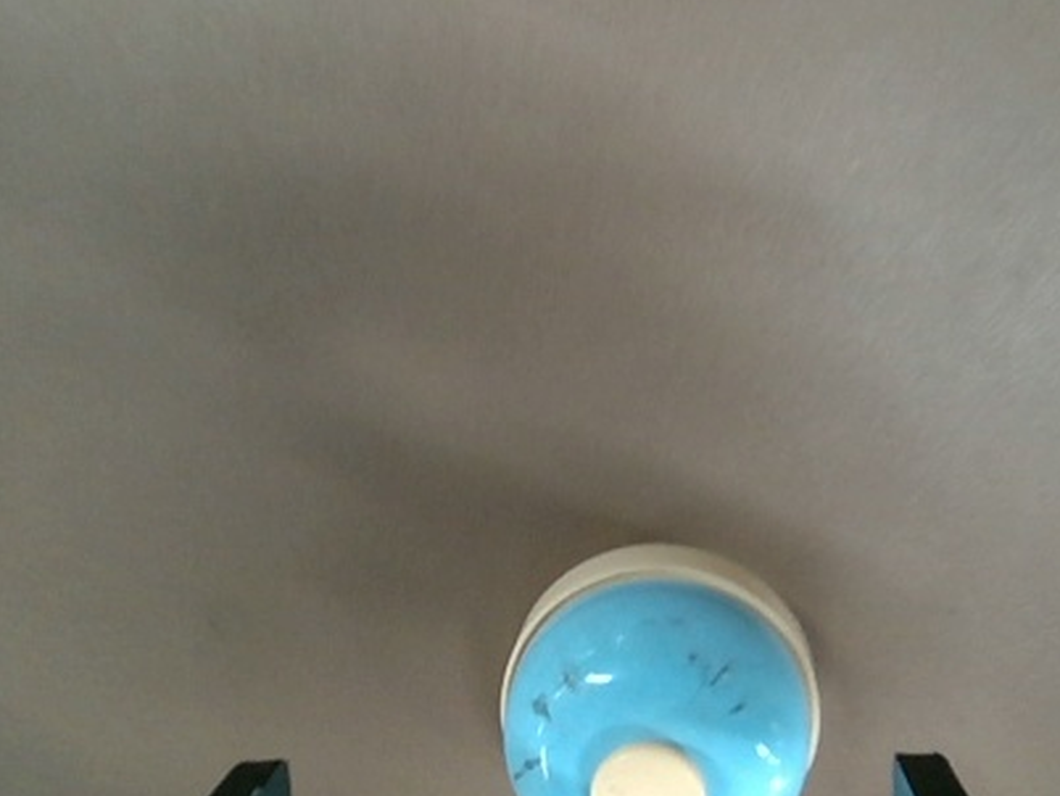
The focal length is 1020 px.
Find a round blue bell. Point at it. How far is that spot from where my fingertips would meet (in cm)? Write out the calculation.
Where the fingertips would meet: pixel (593, 776), depth ≈ 16.4 cm
Round blue bell: pixel (660, 715), depth ≈ 17.3 cm
Ahead = object depth - fingertip depth = 17.3 - 16.4 = 0.9 cm
Right of the fingertips ≈ 1.1 cm
Down from the fingertips ≈ -0.7 cm
Distance = √(ahead² + right² + down²) = √(0.9² + 1.1² + (-0.7)²) = 1.6 cm
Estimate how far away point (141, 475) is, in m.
0.211
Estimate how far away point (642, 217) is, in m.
0.197
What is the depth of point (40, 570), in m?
0.215
